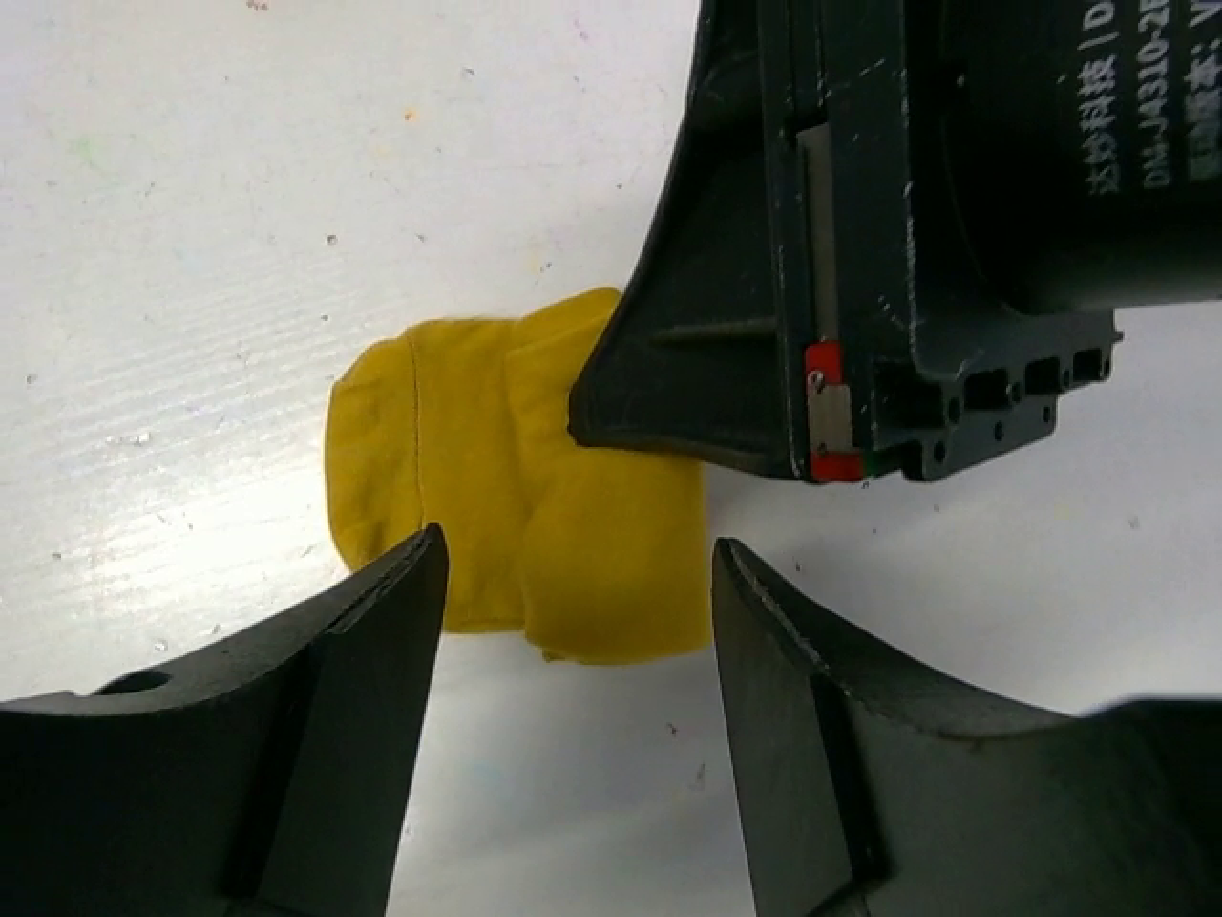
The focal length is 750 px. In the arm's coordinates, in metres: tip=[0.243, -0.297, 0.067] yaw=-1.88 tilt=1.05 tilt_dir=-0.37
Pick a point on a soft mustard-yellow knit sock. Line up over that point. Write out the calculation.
Soft mustard-yellow knit sock: pixel (575, 543)
Going straight down, the gripper lands at: (568, 558)
Offset right in the picture ≈ 0.002 m
Offset up in the picture ≈ 0.004 m
Picture right, in the arm's axes = (cos(yaw), sin(yaw)) = (cos(-1.88), sin(-1.88)) = (-0.304, -0.953)
Picture up, in the arm's axes = (-sin(yaw), cos(yaw)) = (0.953, -0.304)
Move = offset right × picture right + offset up × picture up = 0.002 × (-0.304, -0.953) + 0.004 × (0.953, -0.304) = (0.003, -0.003) m
Target = tip + move = (0.243, -0.297) + (0.003, -0.003) = (0.246, -0.300) m
Distance to move = √(0.003² + (-0.003)²) = 0.004 m
Lined up before the move (within 0.02 m)? 0.004 < 0.02, so yes
